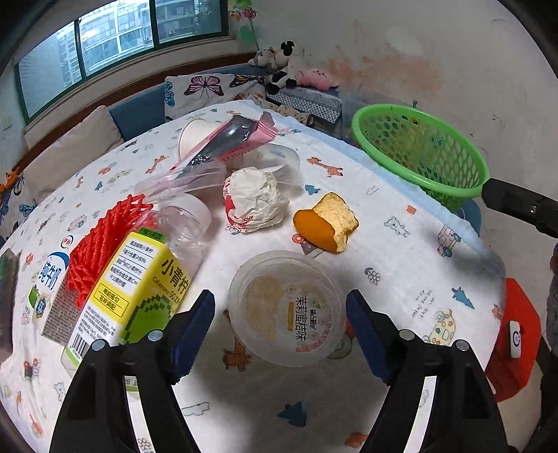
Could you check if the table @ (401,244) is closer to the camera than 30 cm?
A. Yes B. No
A. Yes
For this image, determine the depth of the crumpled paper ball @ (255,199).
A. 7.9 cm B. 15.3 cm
B. 15.3 cm
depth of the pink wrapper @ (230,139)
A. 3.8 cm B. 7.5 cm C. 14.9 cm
C. 14.9 cm
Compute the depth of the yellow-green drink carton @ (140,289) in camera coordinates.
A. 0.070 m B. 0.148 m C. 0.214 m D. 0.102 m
D. 0.102 m
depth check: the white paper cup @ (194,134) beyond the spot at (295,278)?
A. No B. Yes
B. Yes
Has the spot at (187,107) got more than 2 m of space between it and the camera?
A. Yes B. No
B. No
